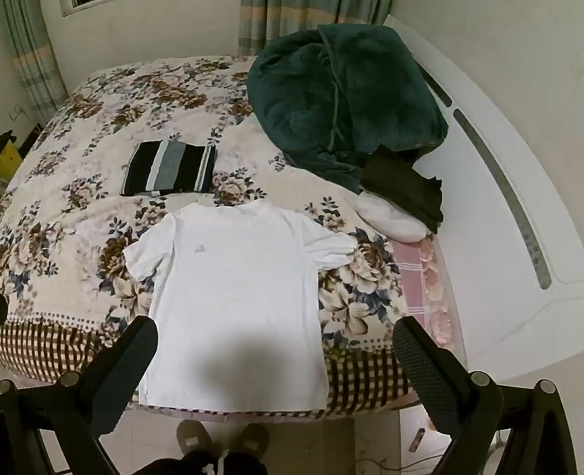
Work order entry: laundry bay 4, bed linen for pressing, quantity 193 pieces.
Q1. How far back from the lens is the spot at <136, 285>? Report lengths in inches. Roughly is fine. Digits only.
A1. 25

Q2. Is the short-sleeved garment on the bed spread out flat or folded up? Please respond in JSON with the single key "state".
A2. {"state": "spread out flat"}

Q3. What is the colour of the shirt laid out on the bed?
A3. The shirt is white.

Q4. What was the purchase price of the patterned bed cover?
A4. The photo cannot show that.

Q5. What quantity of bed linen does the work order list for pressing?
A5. 193 pieces.

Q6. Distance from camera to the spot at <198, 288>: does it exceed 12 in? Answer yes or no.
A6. yes

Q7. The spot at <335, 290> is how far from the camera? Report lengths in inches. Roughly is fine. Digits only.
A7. 28

